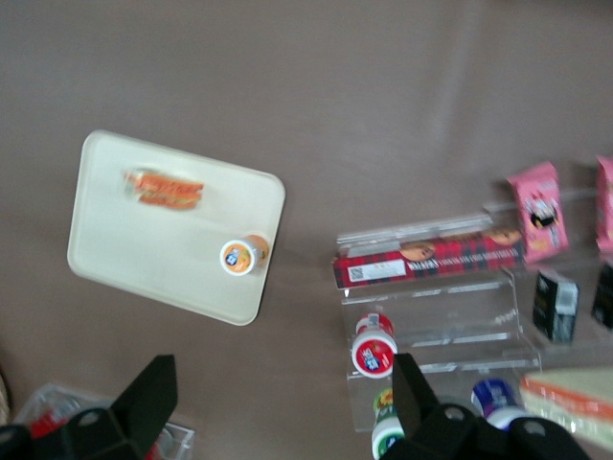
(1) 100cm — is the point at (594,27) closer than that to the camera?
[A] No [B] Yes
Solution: B
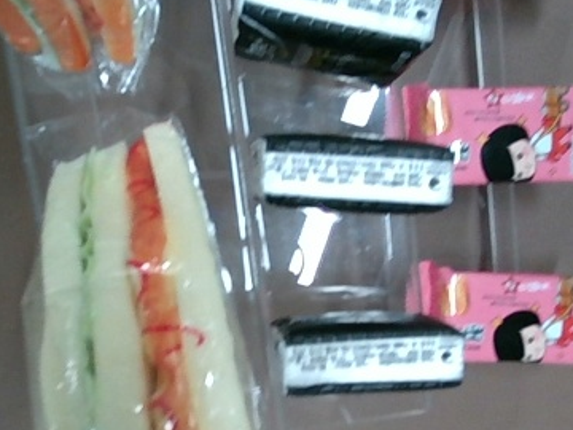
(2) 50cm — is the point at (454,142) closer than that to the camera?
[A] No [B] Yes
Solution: B
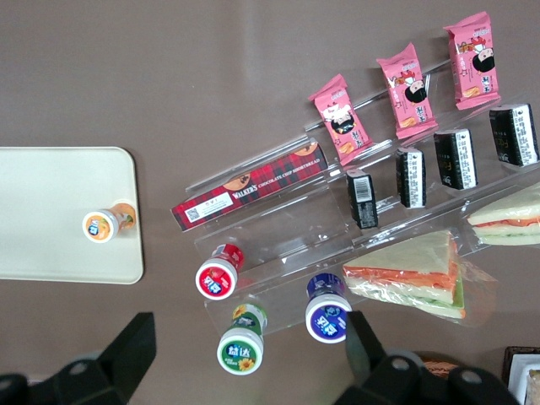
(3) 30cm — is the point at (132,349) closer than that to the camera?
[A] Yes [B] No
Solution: A
